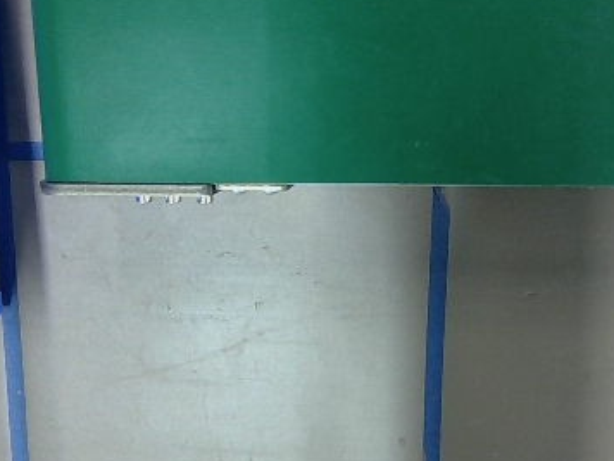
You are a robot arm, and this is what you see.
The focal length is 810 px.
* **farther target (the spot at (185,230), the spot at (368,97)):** spot at (185,230)
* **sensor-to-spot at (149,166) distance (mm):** 387
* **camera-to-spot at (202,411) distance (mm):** 484
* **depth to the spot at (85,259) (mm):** 474
